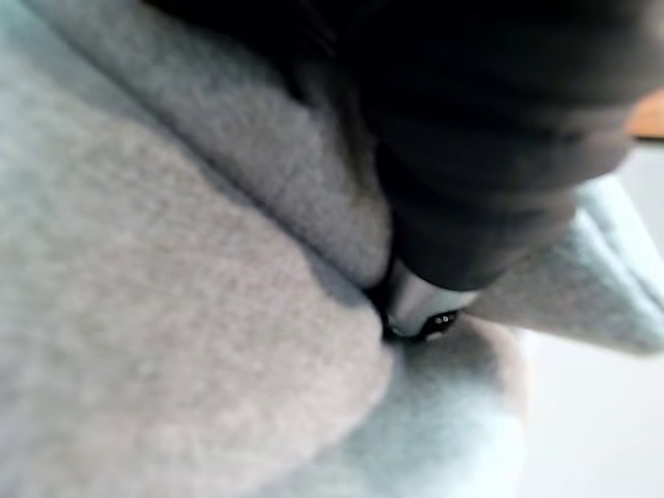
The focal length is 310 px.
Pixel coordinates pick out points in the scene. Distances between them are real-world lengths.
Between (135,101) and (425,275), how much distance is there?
0.224 ft

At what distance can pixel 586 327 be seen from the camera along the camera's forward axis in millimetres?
75

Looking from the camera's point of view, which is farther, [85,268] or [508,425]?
[508,425]

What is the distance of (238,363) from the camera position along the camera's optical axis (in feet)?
0.209

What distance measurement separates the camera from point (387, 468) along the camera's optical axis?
73 mm

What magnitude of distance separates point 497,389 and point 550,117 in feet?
0.228

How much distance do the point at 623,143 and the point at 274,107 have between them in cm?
6.4

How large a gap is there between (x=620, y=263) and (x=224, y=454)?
9.1cm

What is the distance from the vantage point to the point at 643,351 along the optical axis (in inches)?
2.83

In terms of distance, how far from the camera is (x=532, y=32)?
0.041 metres

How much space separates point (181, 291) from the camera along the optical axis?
6.0cm

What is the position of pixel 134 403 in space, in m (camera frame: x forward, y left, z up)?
(0.052, 0.034, -0.024)

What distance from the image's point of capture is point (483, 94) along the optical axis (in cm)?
4.8

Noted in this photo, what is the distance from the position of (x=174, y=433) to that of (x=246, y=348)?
18 mm

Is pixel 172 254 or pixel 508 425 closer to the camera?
pixel 172 254

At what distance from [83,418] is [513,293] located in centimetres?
8.9

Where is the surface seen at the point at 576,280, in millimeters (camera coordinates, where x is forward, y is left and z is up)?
(71, -53, -5)

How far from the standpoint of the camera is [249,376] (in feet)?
0.213

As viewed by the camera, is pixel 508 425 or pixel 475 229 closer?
pixel 475 229

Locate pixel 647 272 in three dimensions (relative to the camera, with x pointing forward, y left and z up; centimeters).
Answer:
(7.0, -6.8, -0.4)

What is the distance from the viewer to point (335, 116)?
0.067m
